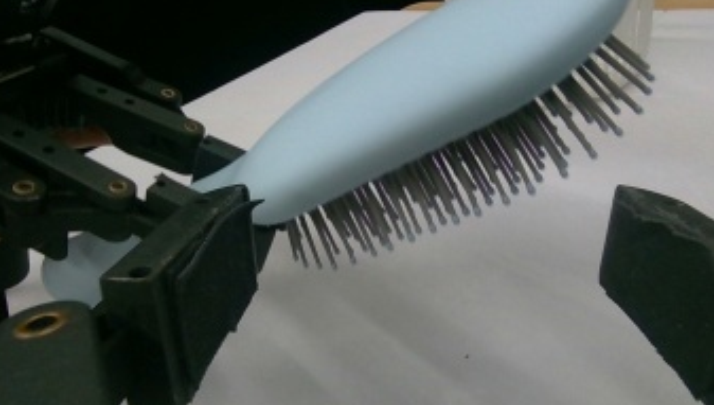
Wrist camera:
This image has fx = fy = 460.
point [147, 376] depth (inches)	2.7
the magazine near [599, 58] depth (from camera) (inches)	Not found.
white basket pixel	Not in view.
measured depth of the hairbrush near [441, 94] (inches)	3.7
